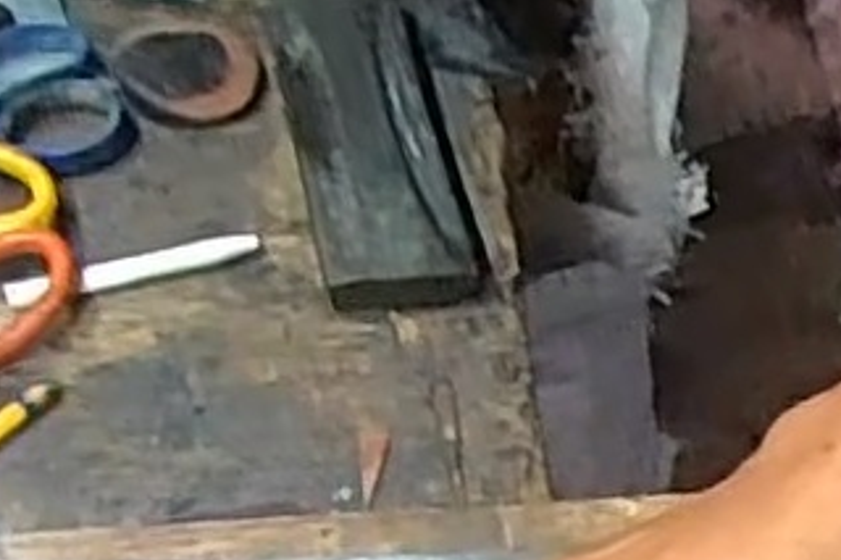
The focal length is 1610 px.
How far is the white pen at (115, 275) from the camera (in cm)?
54.7
